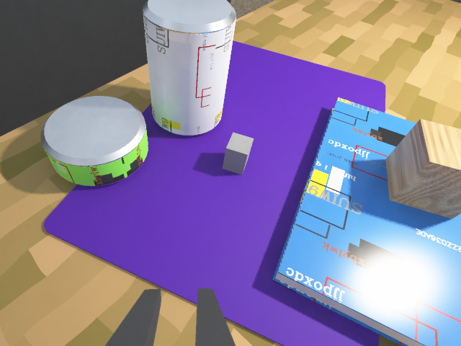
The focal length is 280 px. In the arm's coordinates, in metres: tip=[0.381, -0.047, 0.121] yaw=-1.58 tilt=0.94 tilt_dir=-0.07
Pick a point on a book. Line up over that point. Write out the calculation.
Book: at (395, 246)
Spot straight below the gripper: (179, 336)
Error right in the picture ≈ 0.155 m
Error up in the picture ≈ 0.056 m
Picture right, in the arm's axes = (cos(yaw), sin(yaw)) = (cos(-1.58), sin(-1.58)) = (-0.009, -1.000)
Picture up, in the arm's axes = (-sin(yaw), cos(yaw)) = (1.000, -0.009)
Move = error right × picture right + error up × picture up = 0.155 × (-0.009, -1.000) + 0.056 × (1.000, -0.009) = (0.055, -0.156) m
New position = tip + move = (0.381, -0.047) + (0.055, -0.156) = (0.436, -0.203) m
Distance to move = √(0.055² + (-0.156)²) = 0.165 m
Lined up to begin with (within 0.02 m)? 0.165 ≥ 0.02, so no
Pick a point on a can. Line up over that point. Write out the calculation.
Can: at (96, 140)
Spot straight below the gripper: (179, 336)
Error right in the picture ≈ -0.072 m
Error up in the picture ≈ 0.132 m
Picture right, in the arm's axes = (cos(yaw), sin(yaw)) = (cos(-1.58), sin(-1.58)) = (-0.009, -1.000)
Picture up, in the arm's axes = (-sin(yaw), cos(yaw)) = (1.000, -0.009)
Move = error right × picture right + error up × picture up = -0.072 × (-0.009, -1.000) + 0.132 × (1.000, -0.009) = (0.133, 0.071) m
New position = tip + move = (0.381, -0.047) + (0.133, 0.071) = (0.514, 0.024) m
Distance to move = √(0.133² + 0.071²) = 0.151 m
Lined up to begin with (within 0.02 m)? 0.151 ≥ 0.02, so no
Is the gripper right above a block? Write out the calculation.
Block: at (237, 153)
Spot straight below the gripper: (179, 336)
Error right in the picture ≈ 0.044 m
Error up in the picture ≈ 0.133 m
Picture right, in the arm's axes = (cos(yaw), sin(yaw)) = (cos(-1.58), sin(-1.58)) = (-0.009, -1.000)
Picture up, in the arm's axes = (-sin(yaw), cos(yaw)) = (1.000, -0.009)
Move = error right × picture right + error up × picture up = 0.044 × (-0.009, -1.000) + 0.133 × (1.000, -0.009) = (0.133, -0.045) m
New position = tip + move = (0.381, -0.047) + (0.133, -0.045) = (0.514, -0.092) m
Distance to move = √(0.133² + (-0.045)²) = 0.140 m
Lined up (within 0.02 m)? 0.140 ≥ 0.02, so no
